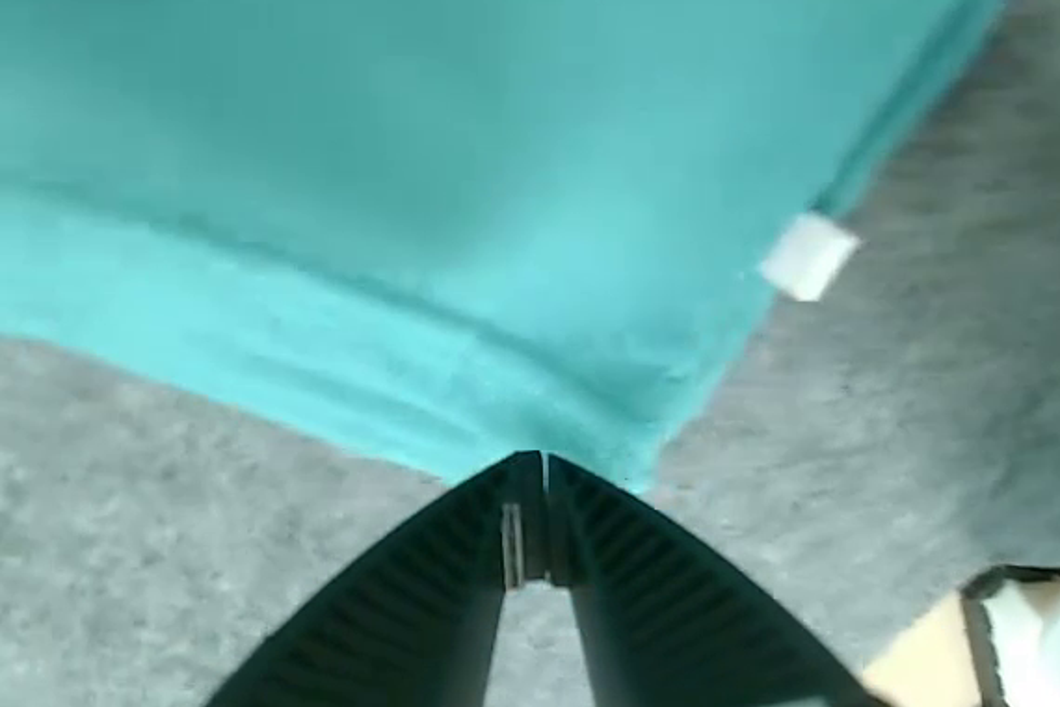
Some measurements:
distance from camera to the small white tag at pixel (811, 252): 16.5 centimeters
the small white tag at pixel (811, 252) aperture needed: 1.4 centimeters
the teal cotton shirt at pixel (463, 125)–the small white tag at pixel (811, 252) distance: 7.1 centimeters
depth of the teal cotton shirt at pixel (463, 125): 14.9 centimeters
